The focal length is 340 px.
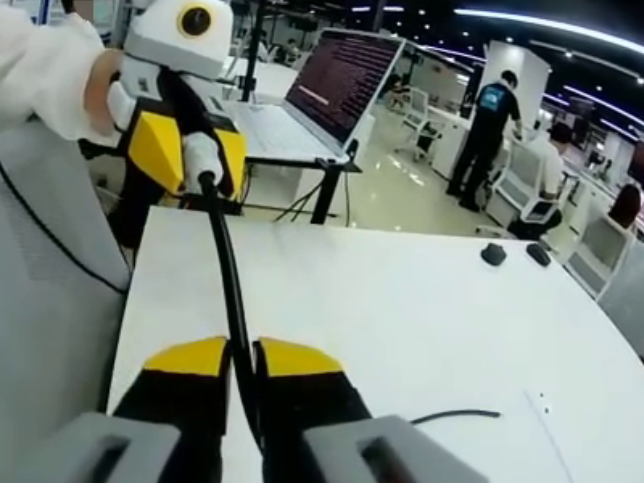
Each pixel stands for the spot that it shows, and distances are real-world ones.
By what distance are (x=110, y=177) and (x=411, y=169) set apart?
3402mm

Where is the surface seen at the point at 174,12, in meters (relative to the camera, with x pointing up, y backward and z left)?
(0.144, -0.163, 0.088)

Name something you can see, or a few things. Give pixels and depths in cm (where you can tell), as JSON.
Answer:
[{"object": "gland", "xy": [200, 153], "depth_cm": 15.1}, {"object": "cable", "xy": [224, 260]}]

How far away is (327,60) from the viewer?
27.34 inches

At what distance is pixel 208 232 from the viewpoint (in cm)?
55.0

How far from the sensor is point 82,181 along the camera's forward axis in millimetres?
317

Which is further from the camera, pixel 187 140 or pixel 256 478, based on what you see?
pixel 256 478

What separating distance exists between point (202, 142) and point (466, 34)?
6.520m

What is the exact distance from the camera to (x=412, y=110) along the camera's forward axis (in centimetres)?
442.6

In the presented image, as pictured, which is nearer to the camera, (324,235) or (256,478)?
(256,478)

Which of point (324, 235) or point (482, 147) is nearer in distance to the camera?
point (324, 235)

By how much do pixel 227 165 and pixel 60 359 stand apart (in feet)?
0.858

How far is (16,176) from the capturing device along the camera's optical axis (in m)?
0.206

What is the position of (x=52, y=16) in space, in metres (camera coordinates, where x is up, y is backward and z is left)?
(1.596, -1.451, 1.891)

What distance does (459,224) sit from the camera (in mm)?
3055

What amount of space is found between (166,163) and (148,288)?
1.041 feet

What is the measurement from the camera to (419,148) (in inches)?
174.68

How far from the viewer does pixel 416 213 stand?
9.712ft
